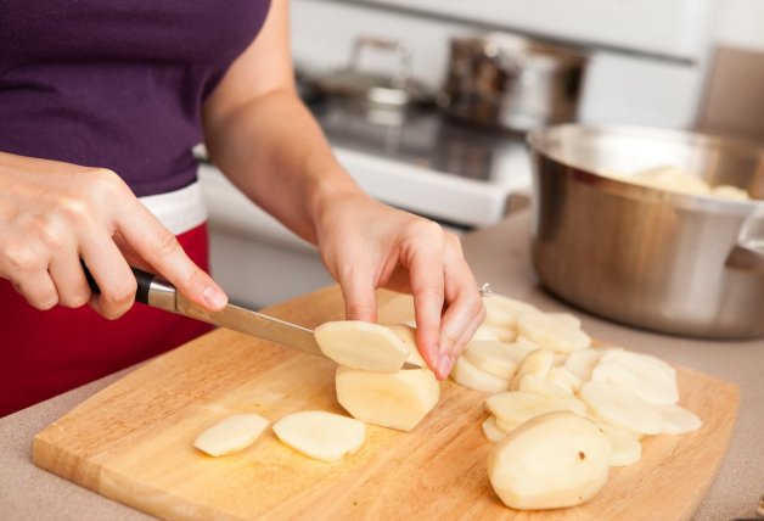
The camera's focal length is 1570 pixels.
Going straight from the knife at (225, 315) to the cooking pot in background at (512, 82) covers 1.0 m.
